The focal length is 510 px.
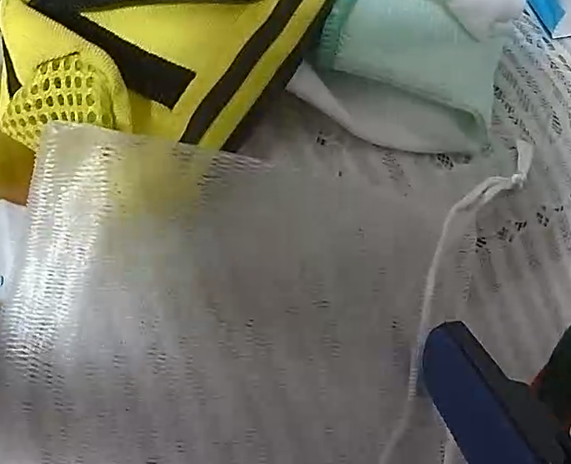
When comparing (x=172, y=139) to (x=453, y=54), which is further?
(x=453, y=54)

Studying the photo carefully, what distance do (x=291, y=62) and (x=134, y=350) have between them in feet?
0.25

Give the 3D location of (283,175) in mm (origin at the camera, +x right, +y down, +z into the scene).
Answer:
(0, -13, 120)

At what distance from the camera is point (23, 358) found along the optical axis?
10.3 centimetres

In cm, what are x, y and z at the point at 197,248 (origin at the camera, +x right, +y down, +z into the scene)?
(-2.0, 0.4, 11.3)

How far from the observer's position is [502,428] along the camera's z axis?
8.0 cm

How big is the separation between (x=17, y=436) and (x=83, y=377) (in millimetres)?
22

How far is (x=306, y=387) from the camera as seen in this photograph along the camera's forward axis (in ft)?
0.37

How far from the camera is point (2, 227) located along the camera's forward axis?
0.366ft

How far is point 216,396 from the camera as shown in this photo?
0.357ft

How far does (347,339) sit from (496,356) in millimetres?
41

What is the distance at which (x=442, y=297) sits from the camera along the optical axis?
124 mm

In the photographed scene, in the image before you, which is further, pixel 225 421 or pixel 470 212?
pixel 470 212

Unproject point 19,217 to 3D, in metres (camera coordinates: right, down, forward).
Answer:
(-0.064, -0.003, 0.113)

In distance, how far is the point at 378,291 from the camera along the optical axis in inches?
4.79

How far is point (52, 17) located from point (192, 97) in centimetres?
4.2

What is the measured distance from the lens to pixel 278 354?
0.373 ft

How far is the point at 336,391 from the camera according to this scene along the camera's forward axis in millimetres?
113

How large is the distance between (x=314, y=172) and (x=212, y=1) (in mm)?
50

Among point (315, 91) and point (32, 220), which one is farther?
point (315, 91)

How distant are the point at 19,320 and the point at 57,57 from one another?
60 mm
